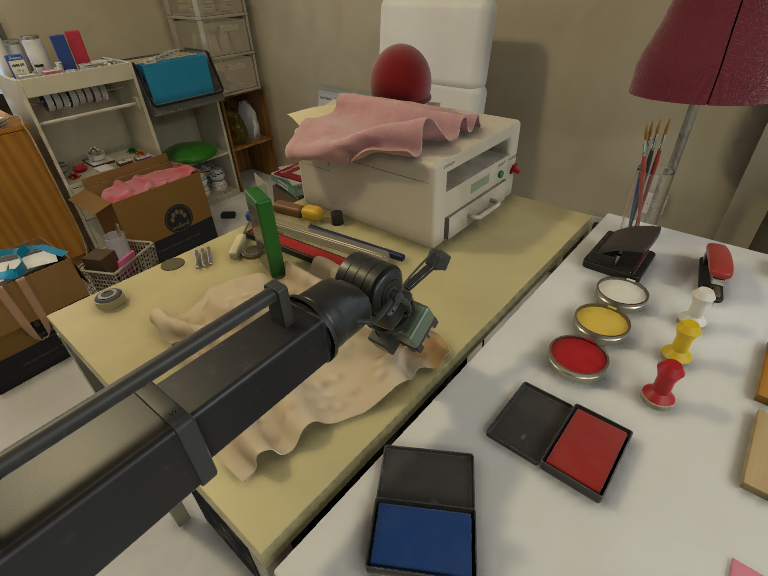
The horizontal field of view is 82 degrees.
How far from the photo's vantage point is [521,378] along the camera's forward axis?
0.647 metres

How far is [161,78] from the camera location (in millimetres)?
2333

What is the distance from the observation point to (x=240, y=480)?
52.9 cm

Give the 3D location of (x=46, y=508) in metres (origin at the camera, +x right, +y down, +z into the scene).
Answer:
(-0.217, 0.142, 0.286)

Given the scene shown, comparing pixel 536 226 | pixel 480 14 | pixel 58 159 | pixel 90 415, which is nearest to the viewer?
pixel 90 415

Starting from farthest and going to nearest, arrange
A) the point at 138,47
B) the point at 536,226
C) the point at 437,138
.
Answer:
the point at 138,47
the point at 536,226
the point at 437,138

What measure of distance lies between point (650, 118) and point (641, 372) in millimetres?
1330

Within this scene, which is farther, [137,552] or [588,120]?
[588,120]

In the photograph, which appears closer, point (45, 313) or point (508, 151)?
point (508, 151)

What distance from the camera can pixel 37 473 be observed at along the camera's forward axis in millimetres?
307

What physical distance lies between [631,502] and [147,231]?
2314mm

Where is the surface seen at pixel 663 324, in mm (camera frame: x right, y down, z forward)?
(459, 60, 730)

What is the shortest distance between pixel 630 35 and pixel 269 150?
232.5 centimetres

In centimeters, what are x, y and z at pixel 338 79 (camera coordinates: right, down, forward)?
(-25.2, -115.6, 246.5)

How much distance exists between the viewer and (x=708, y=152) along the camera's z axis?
1531 millimetres

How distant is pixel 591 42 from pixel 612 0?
5.27 inches

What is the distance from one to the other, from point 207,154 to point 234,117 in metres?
0.334

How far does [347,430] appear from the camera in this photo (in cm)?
58.5

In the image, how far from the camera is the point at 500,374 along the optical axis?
654mm

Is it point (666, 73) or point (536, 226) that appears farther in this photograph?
point (666, 73)

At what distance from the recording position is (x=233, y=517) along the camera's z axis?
1.630 feet

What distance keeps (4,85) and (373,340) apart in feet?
8.064

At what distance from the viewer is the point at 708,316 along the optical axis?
0.742 m
